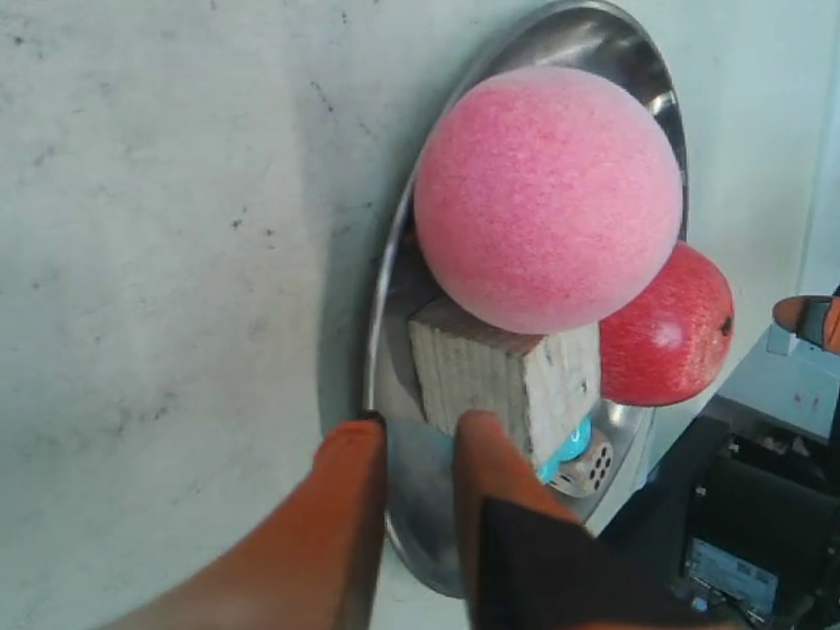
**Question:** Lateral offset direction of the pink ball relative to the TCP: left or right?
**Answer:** Right.

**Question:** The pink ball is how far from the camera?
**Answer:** 0.159 m.

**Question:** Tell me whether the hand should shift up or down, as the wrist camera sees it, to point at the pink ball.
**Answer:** Up.

